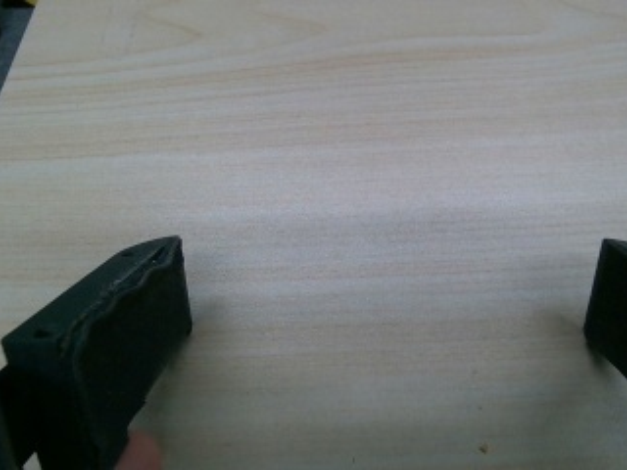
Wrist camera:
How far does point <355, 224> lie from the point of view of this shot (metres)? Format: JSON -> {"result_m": 0.112}
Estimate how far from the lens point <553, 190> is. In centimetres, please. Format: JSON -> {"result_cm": 11.0}
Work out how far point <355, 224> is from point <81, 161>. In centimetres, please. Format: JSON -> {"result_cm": 8.3}
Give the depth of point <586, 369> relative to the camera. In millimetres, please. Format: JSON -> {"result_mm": 91}
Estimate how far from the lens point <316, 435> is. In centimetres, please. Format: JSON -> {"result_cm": 9.0}
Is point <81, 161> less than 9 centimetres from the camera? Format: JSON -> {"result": false}
